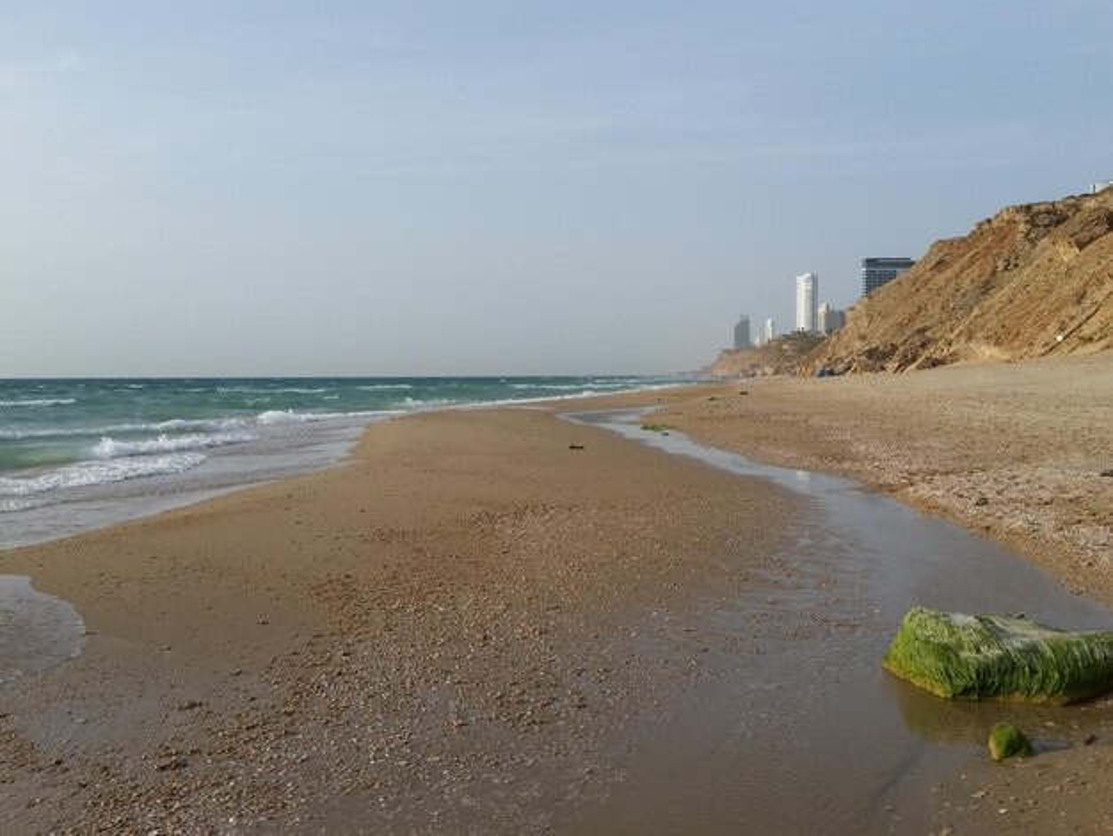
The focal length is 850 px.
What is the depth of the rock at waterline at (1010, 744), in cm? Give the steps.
Edge pixels: (987, 744), (1032, 744)
Physical span ~ 22.0 cm
Span in pixels = 1032 - 987 = 45 px
Depth = focal length * physical span / span in pixels = 850 * 22.0 / 45 = 415.6 cm
